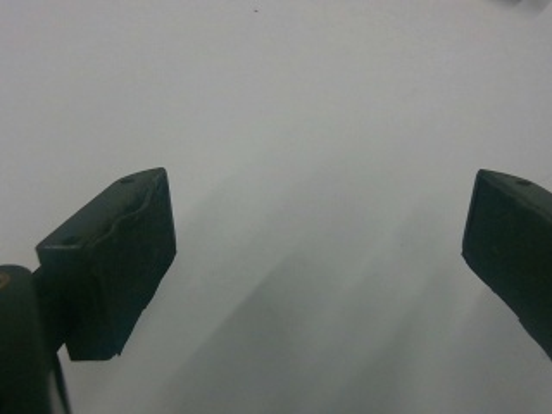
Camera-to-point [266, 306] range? approx. 12.6 cm
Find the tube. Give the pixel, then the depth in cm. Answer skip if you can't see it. skip
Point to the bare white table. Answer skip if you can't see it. [302, 104]
